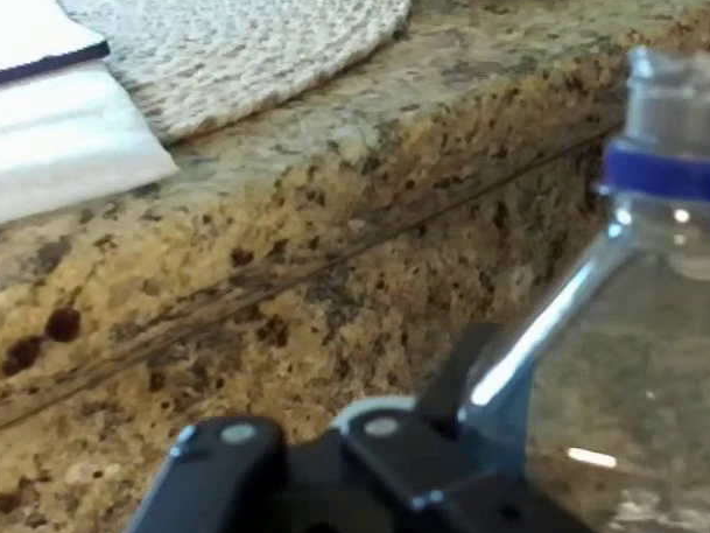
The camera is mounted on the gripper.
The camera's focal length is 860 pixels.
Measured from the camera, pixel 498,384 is 13 cm away.
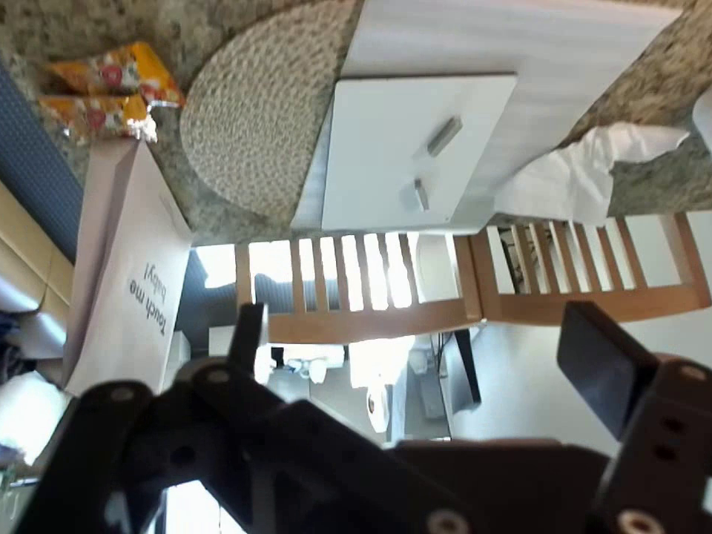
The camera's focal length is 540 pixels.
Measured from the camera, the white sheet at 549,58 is 57 cm away.
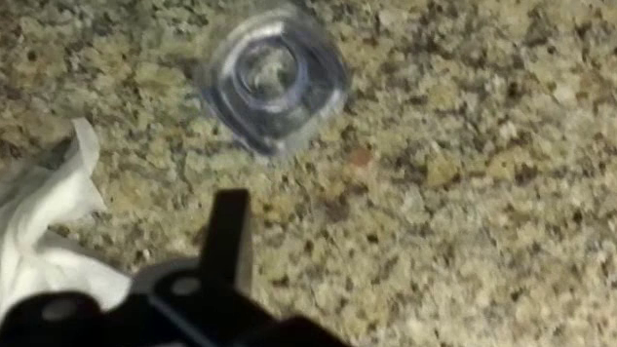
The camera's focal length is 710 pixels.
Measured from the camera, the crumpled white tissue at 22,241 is 44 cm away.
